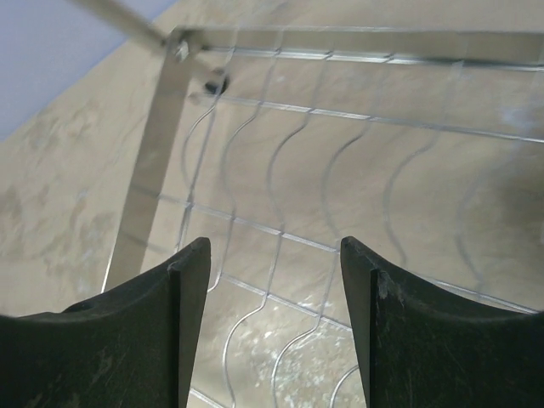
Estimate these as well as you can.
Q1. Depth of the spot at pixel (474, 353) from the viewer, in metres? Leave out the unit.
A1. 0.05

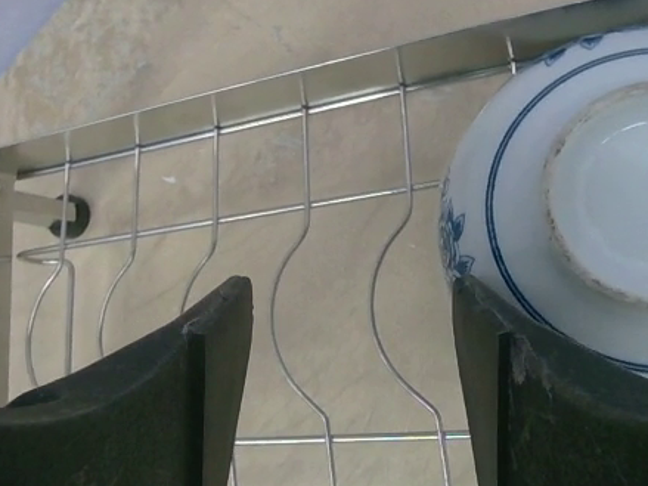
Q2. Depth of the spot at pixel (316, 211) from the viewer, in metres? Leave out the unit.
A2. 0.26

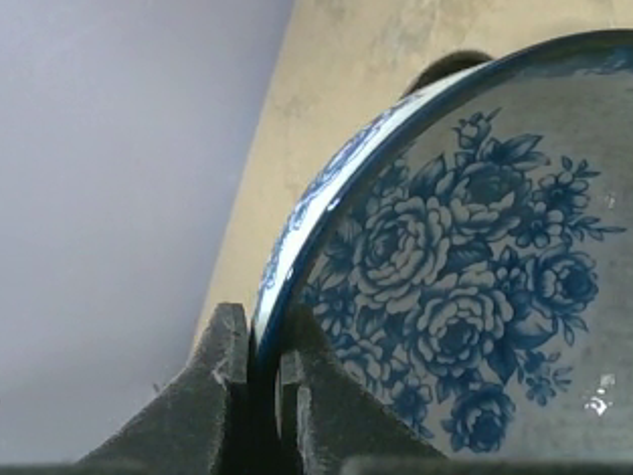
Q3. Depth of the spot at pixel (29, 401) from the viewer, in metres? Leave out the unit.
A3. 0.78

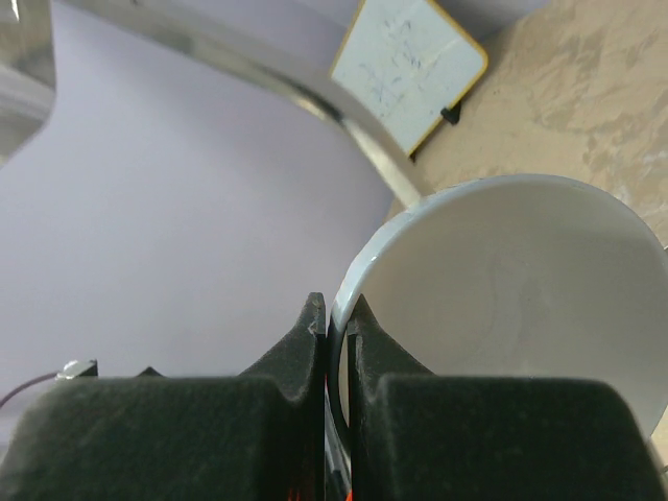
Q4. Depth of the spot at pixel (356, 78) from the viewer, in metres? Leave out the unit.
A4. 0.72

